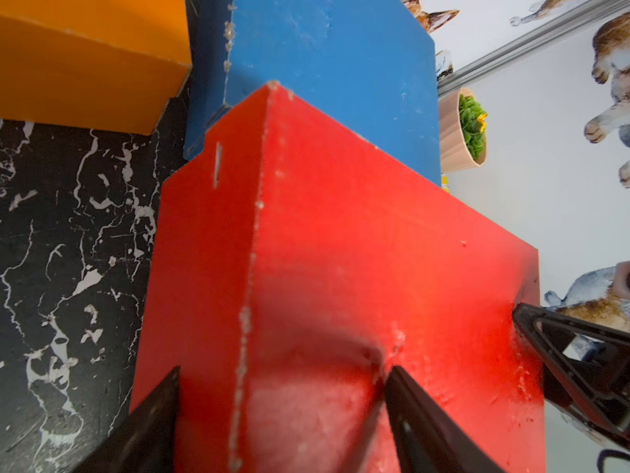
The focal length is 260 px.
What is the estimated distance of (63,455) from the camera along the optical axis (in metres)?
0.186

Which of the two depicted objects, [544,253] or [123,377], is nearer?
[123,377]

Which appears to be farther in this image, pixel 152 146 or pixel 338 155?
pixel 152 146

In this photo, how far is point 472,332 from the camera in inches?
6.09

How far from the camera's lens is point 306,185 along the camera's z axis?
0.074 metres

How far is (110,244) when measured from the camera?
21.6 centimetres

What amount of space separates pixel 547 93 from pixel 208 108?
753 millimetres

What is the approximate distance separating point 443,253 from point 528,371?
0.163 m

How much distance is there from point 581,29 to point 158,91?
0.826 metres

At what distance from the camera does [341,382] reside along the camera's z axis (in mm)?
80

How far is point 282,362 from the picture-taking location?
2.60 inches

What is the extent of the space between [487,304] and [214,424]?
6.75 inches

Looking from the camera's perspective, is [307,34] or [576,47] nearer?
[307,34]

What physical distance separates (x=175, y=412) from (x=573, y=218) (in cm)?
76.7

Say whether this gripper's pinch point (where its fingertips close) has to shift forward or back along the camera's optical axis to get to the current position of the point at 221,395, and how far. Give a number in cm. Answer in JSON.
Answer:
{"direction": "back", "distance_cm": 3.4}

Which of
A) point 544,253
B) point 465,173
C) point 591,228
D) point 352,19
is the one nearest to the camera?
point 352,19

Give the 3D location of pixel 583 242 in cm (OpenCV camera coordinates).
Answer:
(52.9, 1.0, 57.9)

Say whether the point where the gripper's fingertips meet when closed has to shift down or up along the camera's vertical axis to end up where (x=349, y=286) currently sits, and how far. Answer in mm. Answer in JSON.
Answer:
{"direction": "up", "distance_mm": 34}

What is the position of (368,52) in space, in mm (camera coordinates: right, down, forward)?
(60, -195, 302)

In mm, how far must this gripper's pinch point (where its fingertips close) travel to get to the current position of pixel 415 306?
57

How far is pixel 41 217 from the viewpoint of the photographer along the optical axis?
18.6 cm

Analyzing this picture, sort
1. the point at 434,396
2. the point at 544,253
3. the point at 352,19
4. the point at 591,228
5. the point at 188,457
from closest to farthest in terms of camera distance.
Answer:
the point at 188,457, the point at 434,396, the point at 352,19, the point at 591,228, the point at 544,253

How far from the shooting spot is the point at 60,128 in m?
0.198

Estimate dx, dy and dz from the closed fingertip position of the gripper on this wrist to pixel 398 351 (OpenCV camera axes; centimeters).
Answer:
(4.0, -0.9, 0.6)

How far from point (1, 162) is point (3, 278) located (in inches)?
3.18

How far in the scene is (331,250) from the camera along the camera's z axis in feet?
0.262

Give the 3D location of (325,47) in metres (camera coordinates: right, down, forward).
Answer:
(0.009, -0.170, 0.252)
